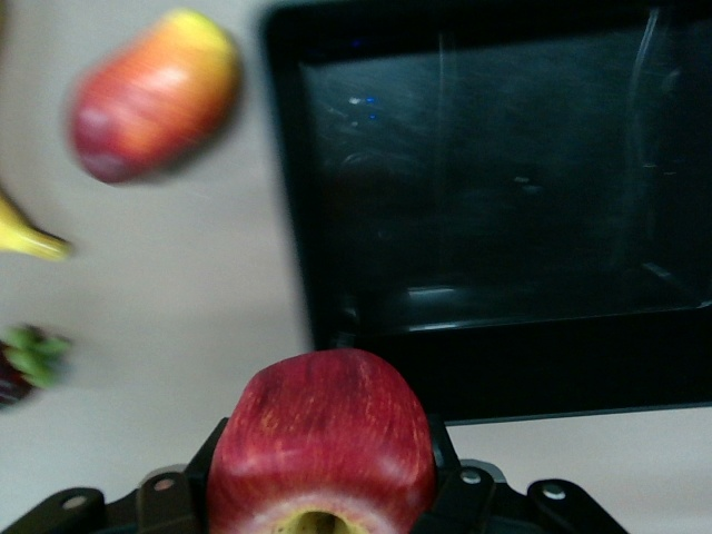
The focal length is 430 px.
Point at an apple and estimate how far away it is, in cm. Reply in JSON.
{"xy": [325, 450], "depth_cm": 11.1}
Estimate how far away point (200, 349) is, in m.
0.37
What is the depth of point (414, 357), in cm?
33.5
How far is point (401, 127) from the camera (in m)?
0.29
